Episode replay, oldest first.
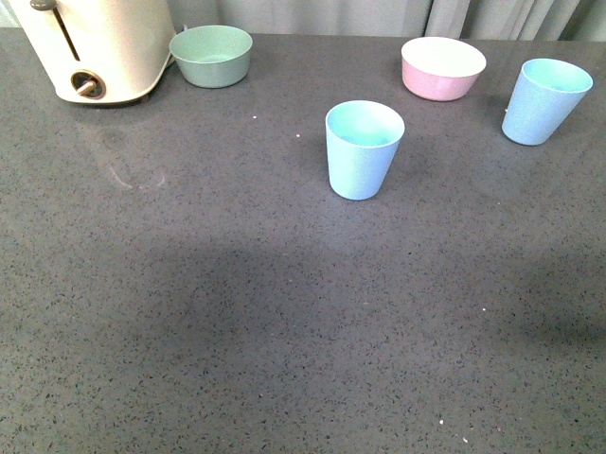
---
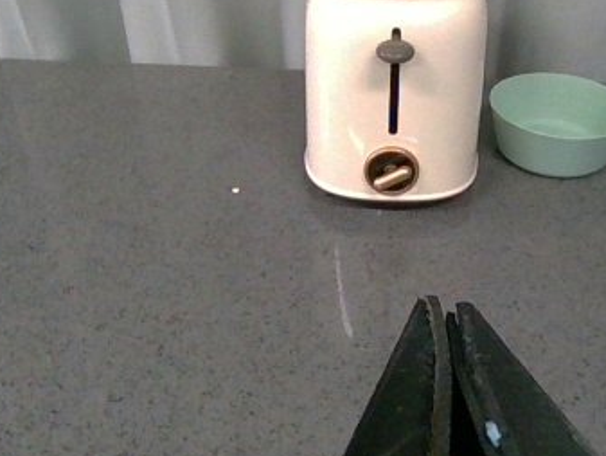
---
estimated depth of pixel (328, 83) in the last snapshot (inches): 19.2
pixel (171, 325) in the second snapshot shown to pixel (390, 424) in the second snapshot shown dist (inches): 15.7
